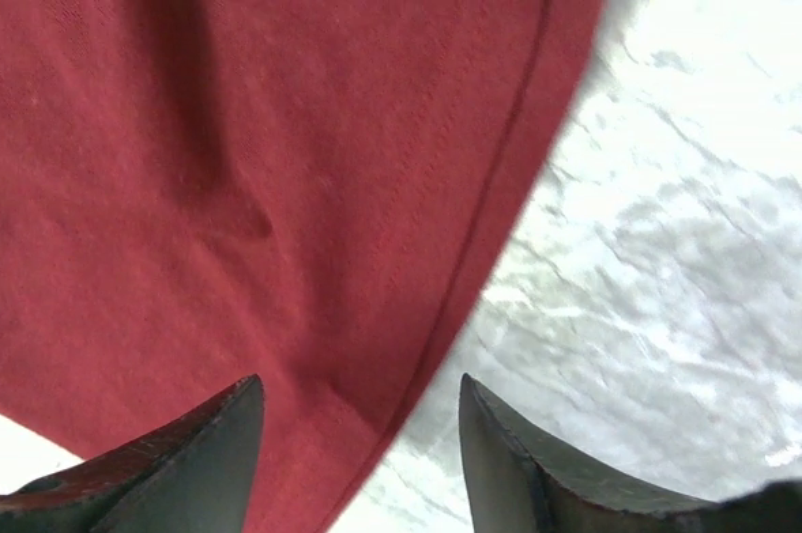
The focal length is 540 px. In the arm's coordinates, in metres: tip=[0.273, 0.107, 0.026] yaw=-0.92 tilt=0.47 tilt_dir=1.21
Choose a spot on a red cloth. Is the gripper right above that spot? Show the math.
Red cloth: at (192, 196)
Going straight down, the gripper lands at: (372, 363)
Gap right in the picture ≈ -0.051 m
Gap up in the picture ≈ 0.047 m
Picture right, in the arm's axes = (cos(yaw), sin(yaw)) = (cos(-0.92), sin(-0.92)) = (0.606, -0.796)
Picture up, in the arm's axes = (-sin(yaw), cos(yaw)) = (0.796, 0.606)
Move = gap right · picture right + gap up · picture up = -0.051 · (0.606, -0.796) + 0.047 · (0.796, 0.606) = (0.007, 0.069) m
Goal = tip + move = (0.273, 0.107) + (0.007, 0.069) = (0.280, 0.176) m
Distance to move = √(0.007² + 0.069²) = 0.069 m
Lined up (within 0.02 m)? 0.069 ≥ 0.02, so no
